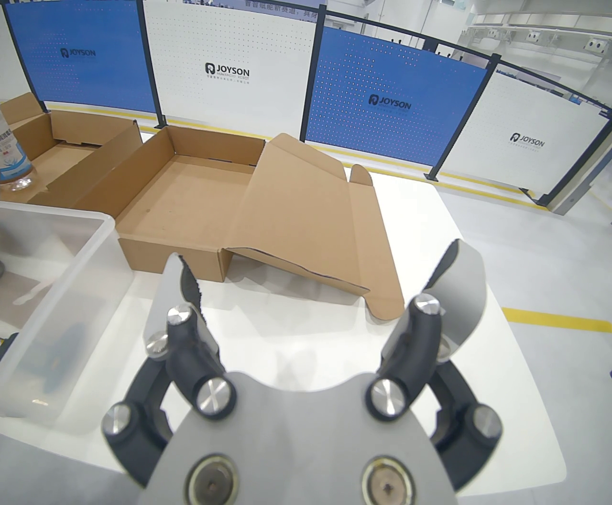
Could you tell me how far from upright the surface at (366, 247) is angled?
87°.
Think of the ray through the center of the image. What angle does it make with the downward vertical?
41°.
